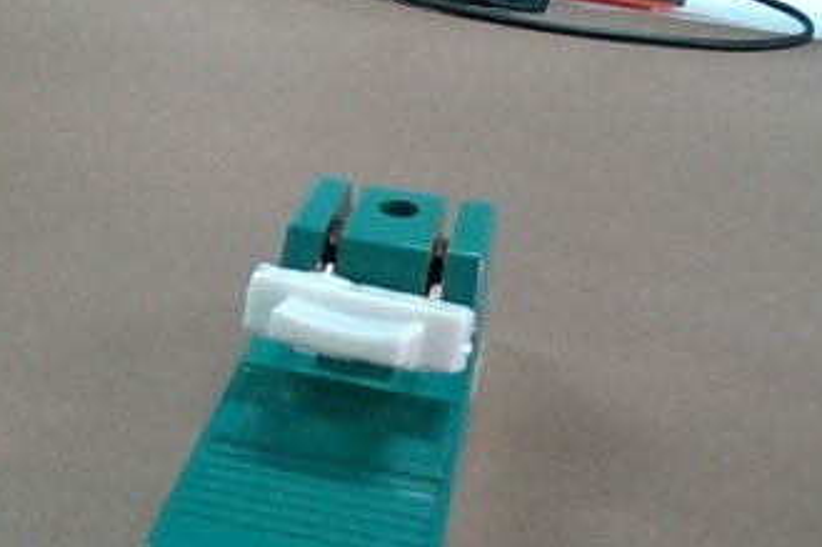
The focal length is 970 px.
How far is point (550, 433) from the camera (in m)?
0.222
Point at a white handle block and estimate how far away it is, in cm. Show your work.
Position in the image: (311, 310)
Endpoints: (249, 297), (471, 347)
Apparent size = sqrt((471 - 249)^2 + (347 - 297)^2) = 228 px
Actual size ≈ 3.9 cm
Distance = focal length * actual size / apparent size = 970 * 3.9 / 228 = 16.6 cm
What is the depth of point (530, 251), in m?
0.302
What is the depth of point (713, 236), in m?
0.322
